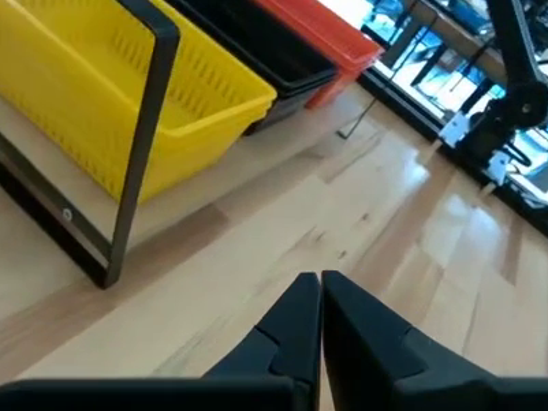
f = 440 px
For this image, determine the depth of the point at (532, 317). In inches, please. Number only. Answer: 19.7
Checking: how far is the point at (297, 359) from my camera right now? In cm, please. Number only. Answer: 6.3
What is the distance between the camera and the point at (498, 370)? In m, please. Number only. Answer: 0.402
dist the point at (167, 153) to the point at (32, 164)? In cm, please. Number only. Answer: 9.4
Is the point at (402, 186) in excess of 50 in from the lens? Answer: No.
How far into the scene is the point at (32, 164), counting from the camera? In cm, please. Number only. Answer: 26.0
